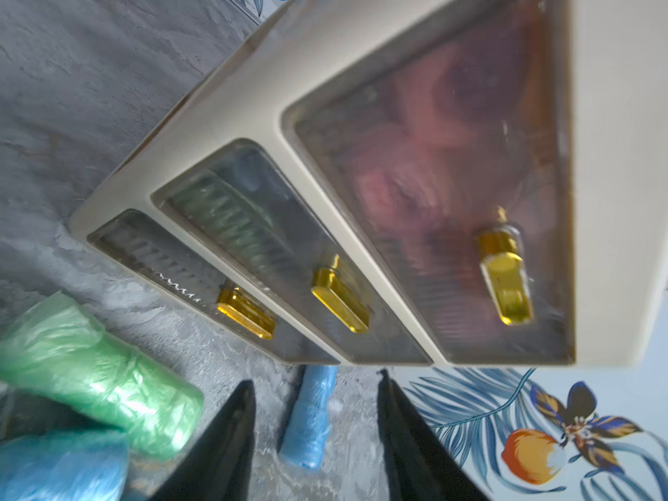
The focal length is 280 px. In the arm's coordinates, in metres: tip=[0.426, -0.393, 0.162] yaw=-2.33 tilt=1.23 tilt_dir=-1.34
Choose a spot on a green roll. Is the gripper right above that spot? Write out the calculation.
Green roll: at (56, 355)
Going straight down, the gripper lands at: (144, 389)
Offset right in the picture: about -0.043 m
Offset up in the picture: about 0.013 m
Picture right, in the arm's axes = (cos(yaw), sin(yaw)) = (cos(-2.33), sin(-2.33)) = (-0.688, -0.725)
Picture up, in the arm's axes = (-sin(yaw), cos(yaw)) = (0.725, -0.688)
Move = offset right * picture right + offset up * picture up = -0.043 * (-0.688, -0.725) + 0.013 * (0.725, -0.688) = (0.039, 0.022) m
Goal = tip + move = (0.426, -0.393) + (0.039, 0.022) = (0.465, -0.371) m
Distance to move = sqrt(0.039^2 + 0.022^2) = 0.045 m
Lined up (within 0.02 m)? 0.045 >= 0.02, so no
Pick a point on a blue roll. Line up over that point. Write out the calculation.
Blue roll: at (307, 430)
Going straight down, the gripper lands at: (144, 389)
Offset right in the picture: about 0.157 m
Offset up in the picture: about -0.037 m
Picture right, in the arm's axes = (cos(yaw), sin(yaw)) = (cos(-2.33), sin(-2.33)) = (-0.688, -0.725)
Picture up, in the arm's axes = (-sin(yaw), cos(yaw)) = (0.725, -0.688)
Move = offset right * picture right + offset up * picture up = 0.157 * (-0.688, -0.725) + (-0.037) * (0.725, -0.688) = (-0.135, -0.088) m
Goal = tip + move = (0.426, -0.393) + (-0.135, -0.088) = (0.291, -0.481) m
Distance to move = sqrt((-0.135)^2 + (-0.088)^2) = 0.161 m
Lined up to begin with (within 0.02 m)? 0.161 >= 0.02, so no
